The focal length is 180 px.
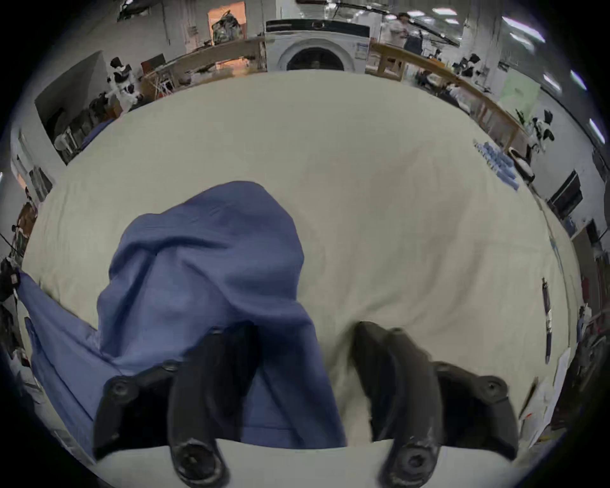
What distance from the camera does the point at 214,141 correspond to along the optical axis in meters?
0.190

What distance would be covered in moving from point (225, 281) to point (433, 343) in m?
0.145

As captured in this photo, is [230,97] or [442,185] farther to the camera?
[230,97]

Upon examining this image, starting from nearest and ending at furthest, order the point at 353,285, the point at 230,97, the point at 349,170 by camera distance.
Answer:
the point at 353,285
the point at 349,170
the point at 230,97

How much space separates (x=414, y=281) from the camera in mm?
116

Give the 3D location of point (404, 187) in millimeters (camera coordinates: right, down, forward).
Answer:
(98, -56, 156)

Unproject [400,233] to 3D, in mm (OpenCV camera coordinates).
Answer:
(78, -8, 133)

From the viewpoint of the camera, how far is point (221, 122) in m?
0.215

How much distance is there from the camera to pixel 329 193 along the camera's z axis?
0.489ft

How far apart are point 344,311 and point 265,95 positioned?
0.388m

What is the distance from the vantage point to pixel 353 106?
24.6 centimetres

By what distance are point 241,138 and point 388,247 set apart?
0.201m

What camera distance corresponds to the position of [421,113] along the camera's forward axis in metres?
0.279

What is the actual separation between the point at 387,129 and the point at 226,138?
224 mm

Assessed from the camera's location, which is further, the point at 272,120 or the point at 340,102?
the point at 340,102

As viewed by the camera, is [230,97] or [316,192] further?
[230,97]

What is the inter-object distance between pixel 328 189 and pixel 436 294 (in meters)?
0.124

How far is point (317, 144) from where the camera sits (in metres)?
0.182

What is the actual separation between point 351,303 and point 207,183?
16.6 centimetres

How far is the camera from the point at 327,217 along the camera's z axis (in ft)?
0.453

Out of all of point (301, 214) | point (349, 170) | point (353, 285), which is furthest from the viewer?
point (349, 170)

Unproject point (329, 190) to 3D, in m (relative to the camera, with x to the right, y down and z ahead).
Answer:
(0.022, -0.047, 0.151)

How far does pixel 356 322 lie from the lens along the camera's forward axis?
0.106 metres
